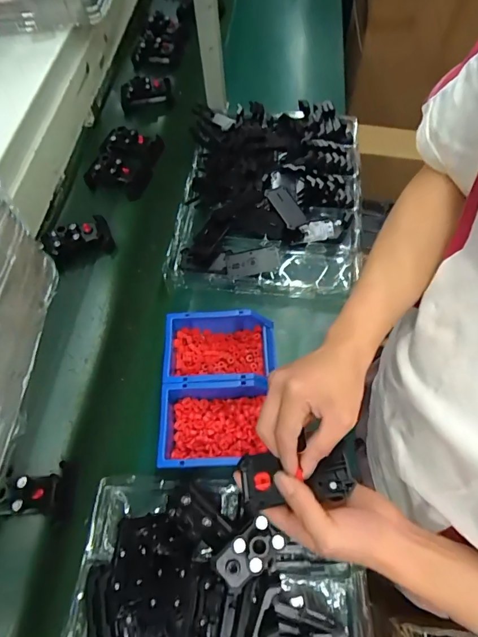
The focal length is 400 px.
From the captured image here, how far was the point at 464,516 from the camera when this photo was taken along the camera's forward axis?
12.69 inches

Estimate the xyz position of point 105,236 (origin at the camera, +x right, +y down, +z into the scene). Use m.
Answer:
(-0.279, -0.171, 0.835)

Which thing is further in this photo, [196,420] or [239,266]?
[239,266]

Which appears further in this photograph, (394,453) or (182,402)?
(182,402)

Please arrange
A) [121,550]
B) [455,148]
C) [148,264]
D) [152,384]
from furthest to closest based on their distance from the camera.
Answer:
1. [148,264]
2. [152,384]
3. [121,550]
4. [455,148]

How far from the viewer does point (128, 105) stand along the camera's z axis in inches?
41.80

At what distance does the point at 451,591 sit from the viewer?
29.6cm

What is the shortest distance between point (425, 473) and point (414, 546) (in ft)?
0.21

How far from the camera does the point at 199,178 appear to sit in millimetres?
908

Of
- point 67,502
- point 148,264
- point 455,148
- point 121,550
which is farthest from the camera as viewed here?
point 148,264

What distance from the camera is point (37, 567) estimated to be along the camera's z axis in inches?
23.21

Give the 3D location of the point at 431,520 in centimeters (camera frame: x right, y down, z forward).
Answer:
(17.7, 18.6, 36.6)

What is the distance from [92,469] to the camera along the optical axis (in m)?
0.66

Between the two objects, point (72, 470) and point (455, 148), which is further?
point (72, 470)

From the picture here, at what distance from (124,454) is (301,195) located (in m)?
0.61

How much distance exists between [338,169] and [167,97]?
54.5 cm

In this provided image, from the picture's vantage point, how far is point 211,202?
2.749 ft

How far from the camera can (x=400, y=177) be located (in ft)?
3.95

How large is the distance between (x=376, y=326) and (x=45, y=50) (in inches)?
16.24

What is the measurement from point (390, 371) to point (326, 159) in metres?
0.57

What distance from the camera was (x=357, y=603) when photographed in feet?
1.70

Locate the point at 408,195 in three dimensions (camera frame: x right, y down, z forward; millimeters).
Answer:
(172, -125, 404)

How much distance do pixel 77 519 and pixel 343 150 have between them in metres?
0.90
